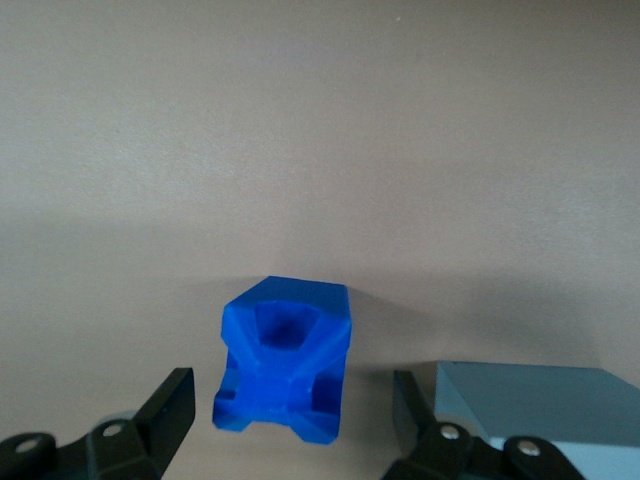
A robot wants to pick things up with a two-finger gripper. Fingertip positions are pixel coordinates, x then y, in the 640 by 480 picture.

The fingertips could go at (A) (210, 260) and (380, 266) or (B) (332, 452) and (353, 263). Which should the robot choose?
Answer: B

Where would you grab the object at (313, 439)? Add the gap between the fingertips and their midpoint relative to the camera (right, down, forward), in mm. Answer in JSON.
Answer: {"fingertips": [[206, 338], [373, 363]], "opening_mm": 65, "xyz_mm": [-13, 42, 148]}

